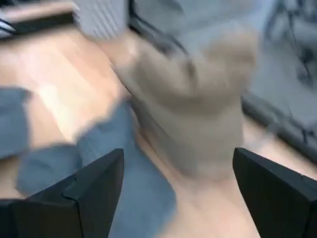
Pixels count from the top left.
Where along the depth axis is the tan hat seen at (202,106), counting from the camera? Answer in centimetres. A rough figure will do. Approximately 27 cm
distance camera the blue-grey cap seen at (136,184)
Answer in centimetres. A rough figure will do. Approximately 26 cm
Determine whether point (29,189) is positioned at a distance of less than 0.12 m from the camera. No
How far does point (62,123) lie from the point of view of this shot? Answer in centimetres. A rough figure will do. Approximately 37 cm
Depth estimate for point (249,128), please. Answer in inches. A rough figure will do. Approximately 15 in
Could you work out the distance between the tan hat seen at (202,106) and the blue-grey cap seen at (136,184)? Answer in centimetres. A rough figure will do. Approximately 13 cm
